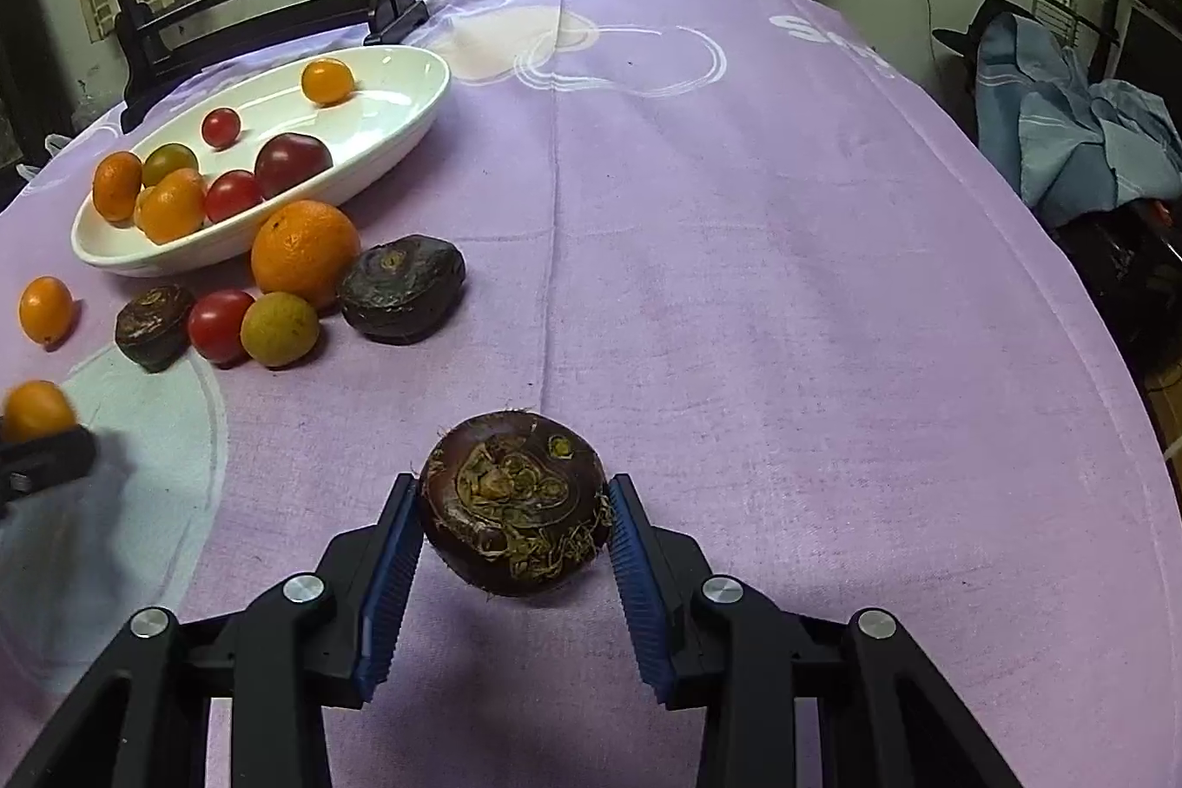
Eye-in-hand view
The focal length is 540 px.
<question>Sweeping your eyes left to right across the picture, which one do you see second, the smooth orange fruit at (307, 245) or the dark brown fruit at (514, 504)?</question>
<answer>the dark brown fruit</answer>
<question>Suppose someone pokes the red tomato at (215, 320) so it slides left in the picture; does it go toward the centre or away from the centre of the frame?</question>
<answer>away from the centre</answer>
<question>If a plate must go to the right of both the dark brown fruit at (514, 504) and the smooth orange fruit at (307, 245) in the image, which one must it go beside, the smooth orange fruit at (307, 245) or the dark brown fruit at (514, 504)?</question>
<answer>the dark brown fruit</answer>
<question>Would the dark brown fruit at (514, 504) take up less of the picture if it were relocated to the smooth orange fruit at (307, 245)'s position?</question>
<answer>yes</answer>
